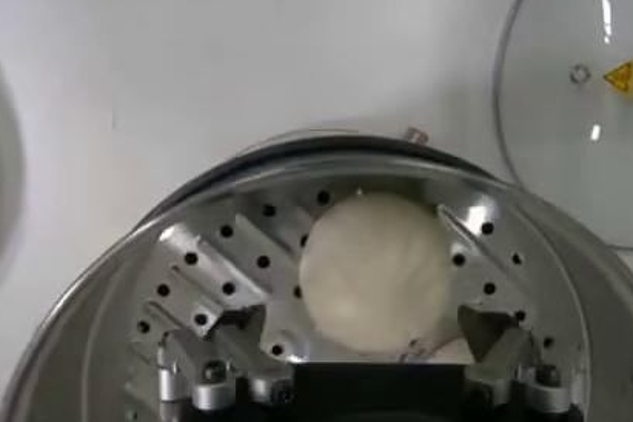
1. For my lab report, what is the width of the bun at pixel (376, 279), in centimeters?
The bun at pixel (376, 279): about 7.8 centimeters.
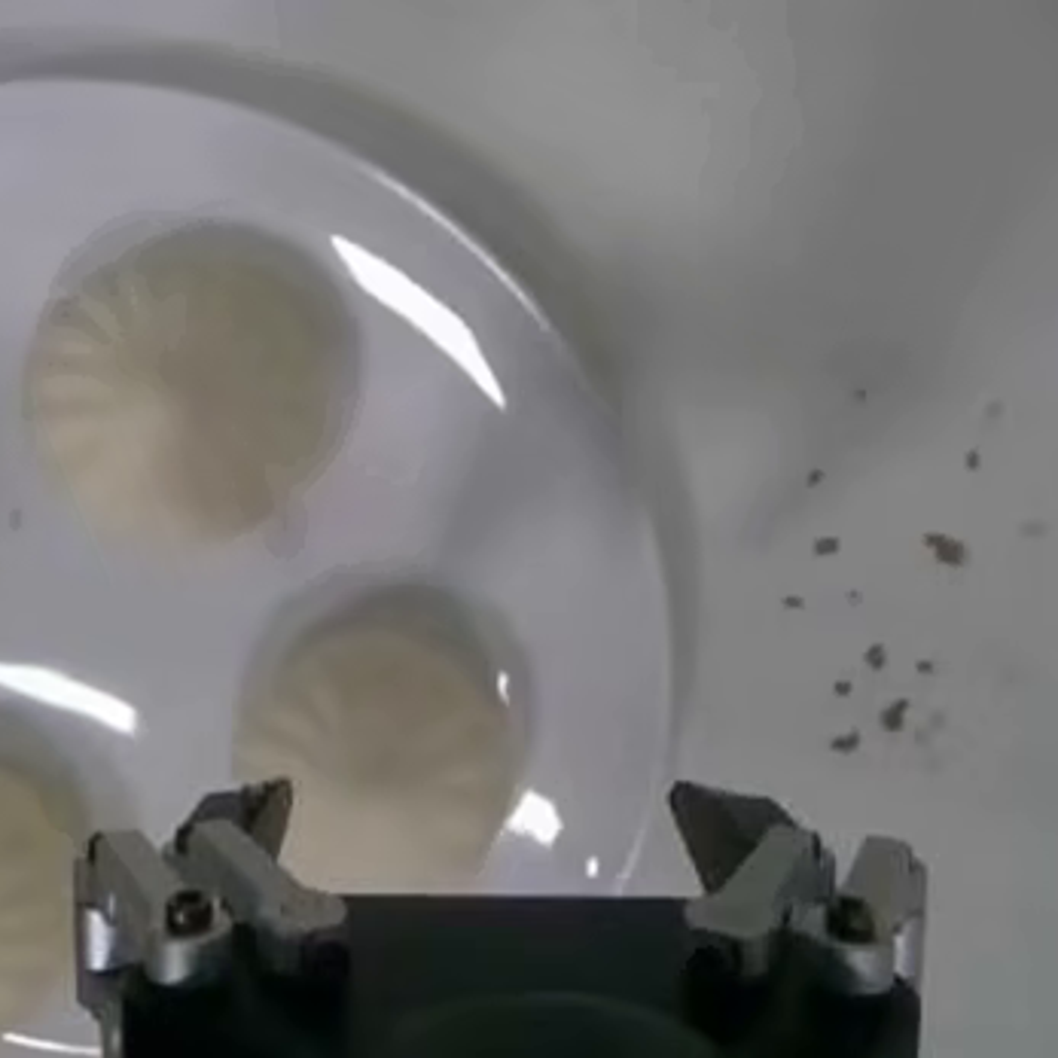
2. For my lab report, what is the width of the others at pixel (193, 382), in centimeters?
The others at pixel (193, 382): about 9.1 centimeters.
